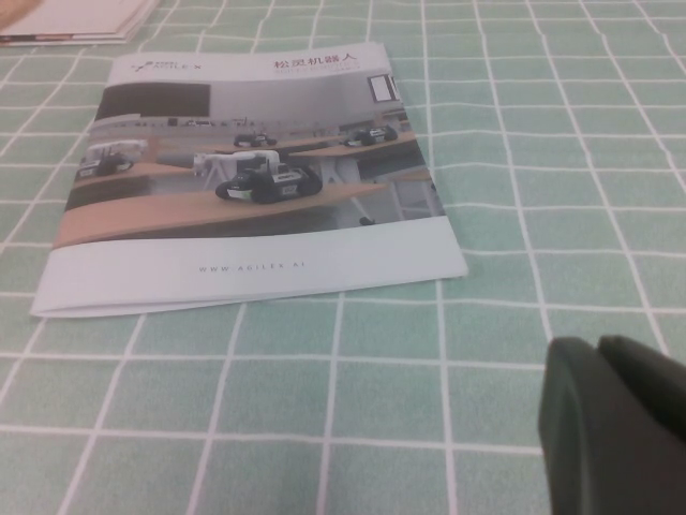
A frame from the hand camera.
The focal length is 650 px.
> Estimate how far the spot at pixel (61, 83) lies from the robot brochure located at (248, 182) in the physical scene.
1) 0.152 m 2) 0.220 m
2
> The robot brochure located at (248, 182) and the spot at pixel (359, 28): which is further from the camera?
1) the robot brochure located at (248, 182) 2) the spot at pixel (359, 28)
2
> Given 0.23 m, is the spot at pixel (622, 176) nearer the camera than that?
1) No 2) Yes
1
> Depth estimate for the spot at pixel (315, 454), please.
1) 0.249 m 2) 0.159 m 3) 0.390 m 4) 0.102 m
1
> The spot at pixel (491, 481) — depth?
1) 0.382 m 2) 0.238 m
2
> Find the depth of the spot at pixel (61, 83).
1) 0.958 m 2) 0.138 m 3) 0.263 m 4) 0.502 m
4
> What's the depth to the spot at pixel (123, 50)?
1) 0.247 m 2) 0.539 m 3) 0.052 m 4) 0.113 m
2
> How far are the spot at pixel (315, 454) and the spot at pixel (123, 50) from each other?
1) 0.252 m 2) 0.152 m 3) 0.417 m
3
